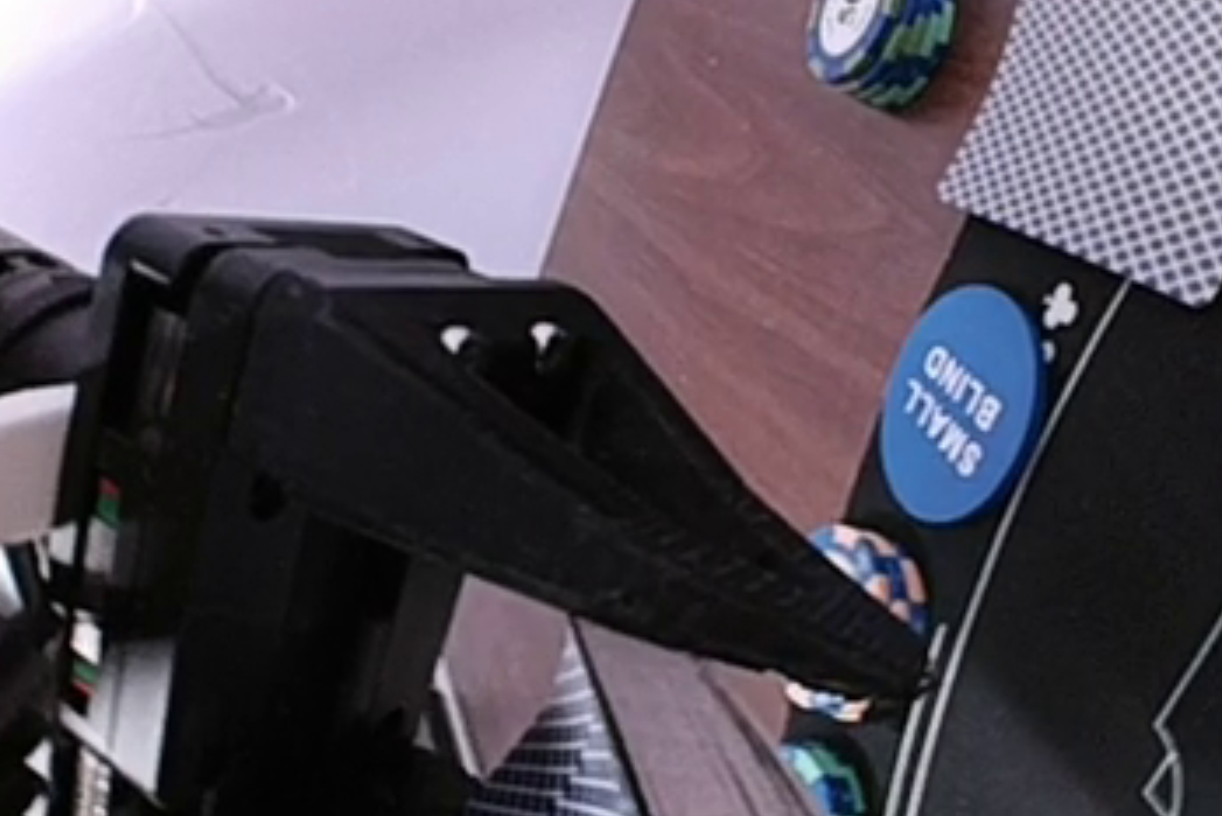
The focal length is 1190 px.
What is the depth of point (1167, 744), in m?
0.17
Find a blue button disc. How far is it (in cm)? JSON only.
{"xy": [964, 408], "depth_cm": 23.0}
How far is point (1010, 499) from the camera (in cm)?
22.0
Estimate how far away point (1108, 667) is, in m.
0.19
